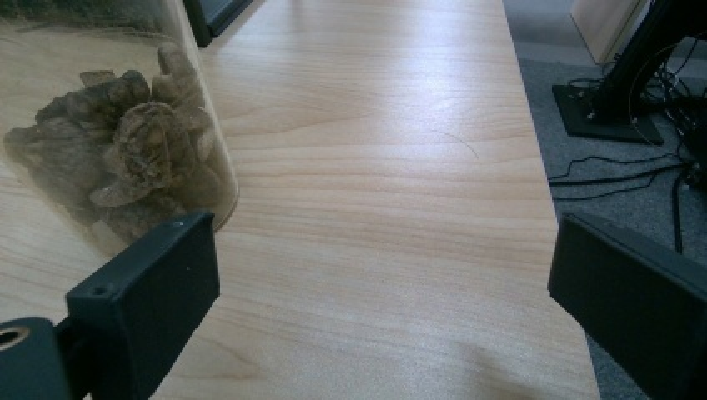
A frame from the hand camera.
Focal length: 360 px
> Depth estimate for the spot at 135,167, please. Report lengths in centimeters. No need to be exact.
11
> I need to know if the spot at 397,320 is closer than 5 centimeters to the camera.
no
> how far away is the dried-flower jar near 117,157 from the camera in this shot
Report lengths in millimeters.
107
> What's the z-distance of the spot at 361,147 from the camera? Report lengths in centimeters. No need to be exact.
18
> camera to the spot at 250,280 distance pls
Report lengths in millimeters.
131
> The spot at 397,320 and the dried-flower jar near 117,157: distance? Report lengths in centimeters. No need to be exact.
10
